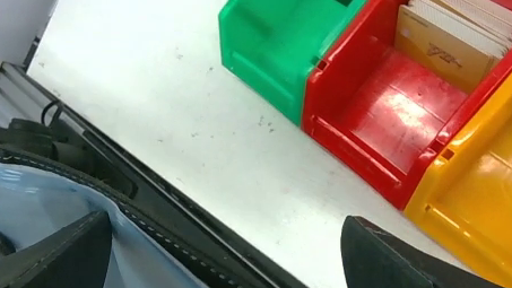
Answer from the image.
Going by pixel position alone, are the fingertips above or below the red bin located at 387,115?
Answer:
below
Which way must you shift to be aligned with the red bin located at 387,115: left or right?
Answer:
right
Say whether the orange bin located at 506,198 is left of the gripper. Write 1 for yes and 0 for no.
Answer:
0
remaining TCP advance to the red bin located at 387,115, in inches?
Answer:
approximately 9 in
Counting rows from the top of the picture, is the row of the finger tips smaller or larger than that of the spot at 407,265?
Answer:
smaller
